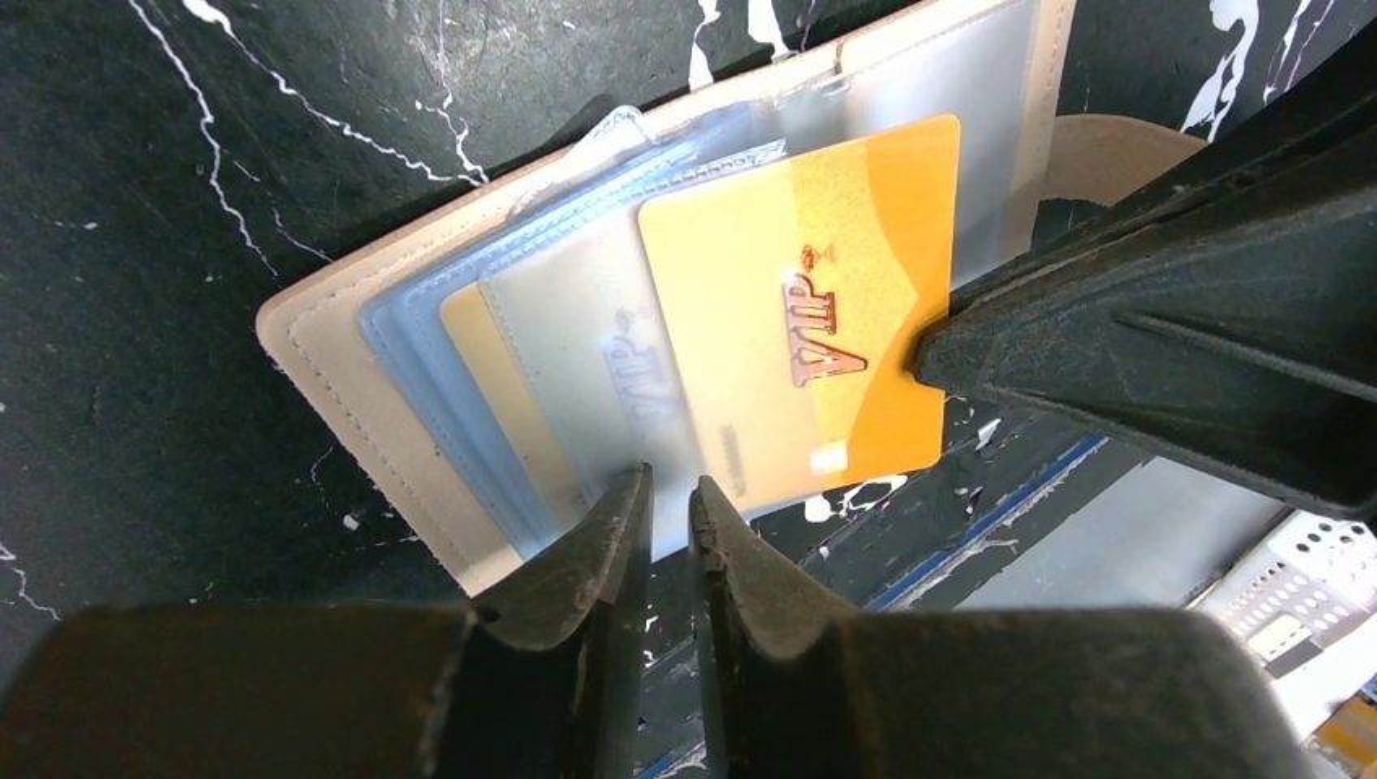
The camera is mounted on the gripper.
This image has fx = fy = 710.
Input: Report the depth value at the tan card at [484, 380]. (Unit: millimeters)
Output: 118 mm
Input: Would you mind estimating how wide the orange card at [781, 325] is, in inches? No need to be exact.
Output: 2 in
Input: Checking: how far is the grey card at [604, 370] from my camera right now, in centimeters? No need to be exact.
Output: 13 cm
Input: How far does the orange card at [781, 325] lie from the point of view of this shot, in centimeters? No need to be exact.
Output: 13 cm
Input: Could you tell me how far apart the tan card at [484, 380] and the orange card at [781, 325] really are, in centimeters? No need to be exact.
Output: 6 cm
